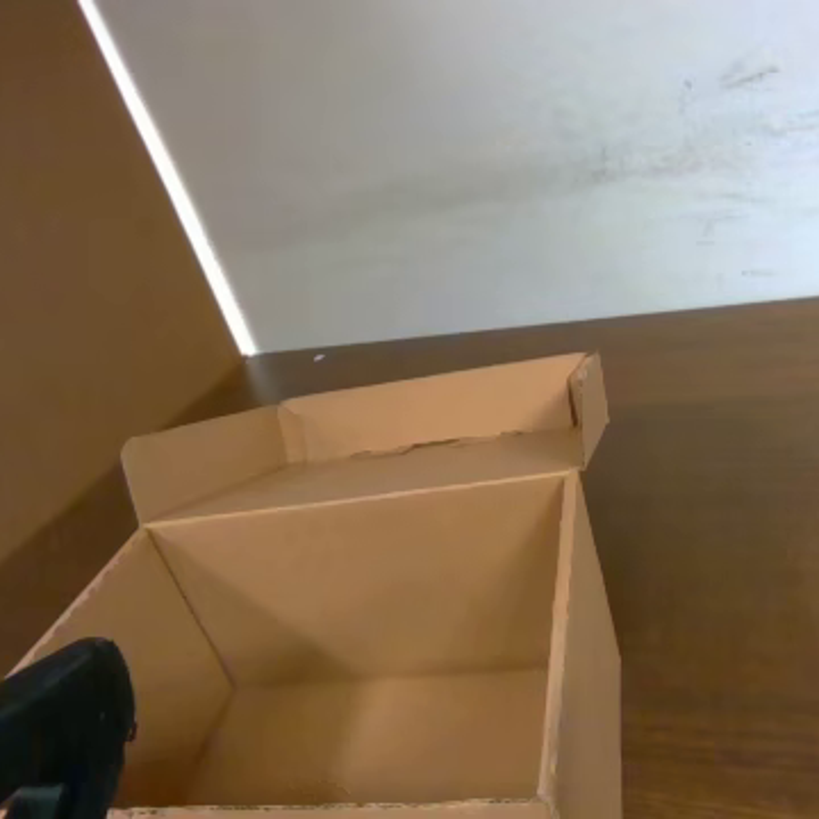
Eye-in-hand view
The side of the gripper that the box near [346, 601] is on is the left.
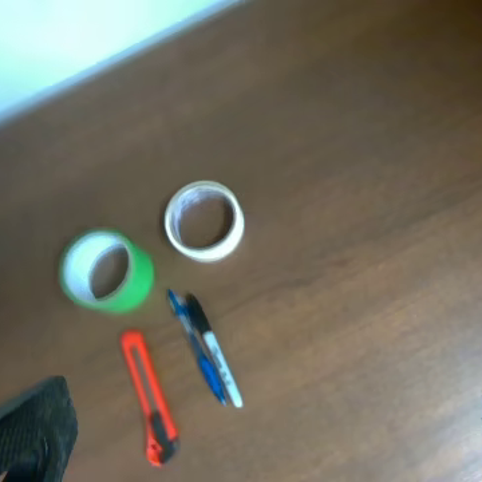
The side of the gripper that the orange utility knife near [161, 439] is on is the left.
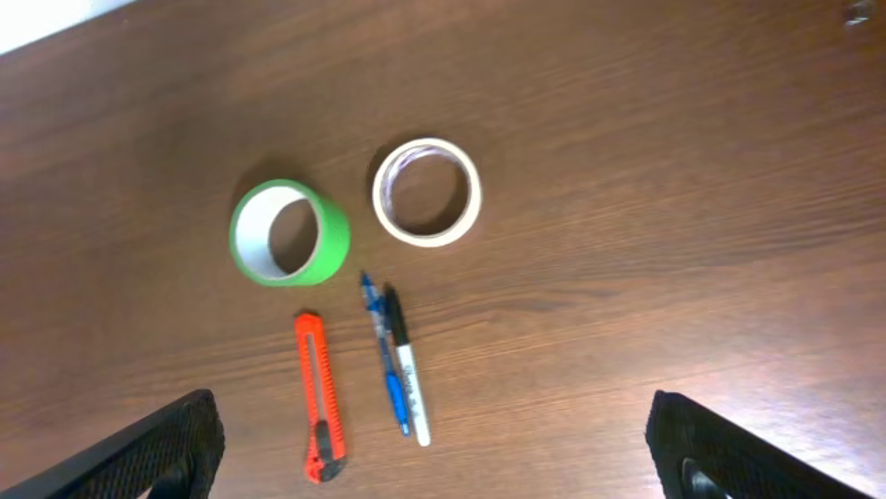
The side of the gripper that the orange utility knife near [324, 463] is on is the left.
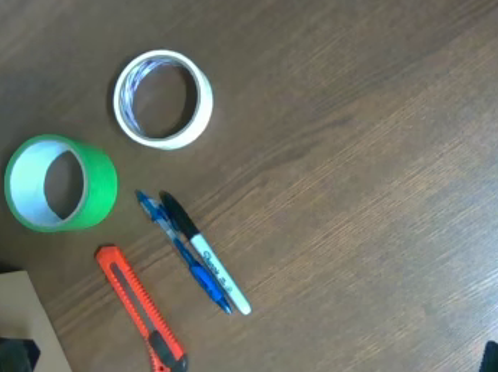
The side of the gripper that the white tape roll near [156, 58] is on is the left.
